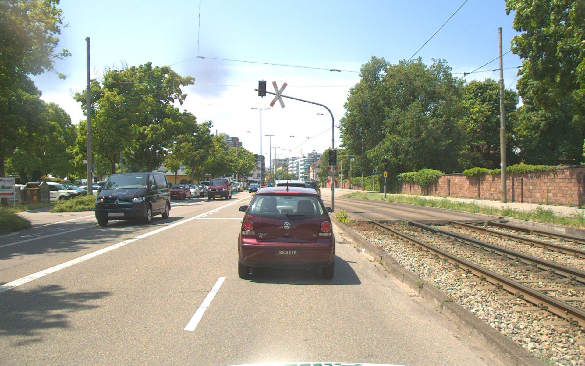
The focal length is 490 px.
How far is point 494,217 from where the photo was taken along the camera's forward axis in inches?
787

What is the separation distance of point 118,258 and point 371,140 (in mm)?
60740

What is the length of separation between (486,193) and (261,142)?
30.7 meters

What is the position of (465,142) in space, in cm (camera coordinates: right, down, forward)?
(2457, -522, 7195)

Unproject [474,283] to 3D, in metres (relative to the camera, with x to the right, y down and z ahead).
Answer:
(2.81, 1.57, 7.80)

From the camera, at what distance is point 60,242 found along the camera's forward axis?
13.0 metres

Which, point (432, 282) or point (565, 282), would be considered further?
point (565, 282)

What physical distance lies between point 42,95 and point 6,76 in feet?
70.0

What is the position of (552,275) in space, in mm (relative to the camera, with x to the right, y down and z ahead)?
(4457, 1592, 8602)

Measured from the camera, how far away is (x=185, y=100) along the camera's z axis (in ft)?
154

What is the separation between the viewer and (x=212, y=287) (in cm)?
731

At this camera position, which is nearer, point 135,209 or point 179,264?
point 179,264

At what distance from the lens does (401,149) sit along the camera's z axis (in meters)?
63.4

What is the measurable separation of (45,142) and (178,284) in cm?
3357

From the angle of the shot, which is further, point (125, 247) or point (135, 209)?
point (135, 209)

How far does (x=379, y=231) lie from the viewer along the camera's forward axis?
16453 mm

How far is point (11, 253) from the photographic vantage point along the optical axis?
439 inches

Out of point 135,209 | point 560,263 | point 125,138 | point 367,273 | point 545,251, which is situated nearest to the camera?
point 367,273

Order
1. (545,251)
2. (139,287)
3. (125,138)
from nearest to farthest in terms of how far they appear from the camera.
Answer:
(139,287)
(545,251)
(125,138)

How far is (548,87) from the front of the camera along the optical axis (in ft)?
81.4

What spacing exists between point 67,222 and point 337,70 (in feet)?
43.1

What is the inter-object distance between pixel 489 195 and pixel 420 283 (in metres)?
30.7

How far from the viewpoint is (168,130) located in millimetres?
44036
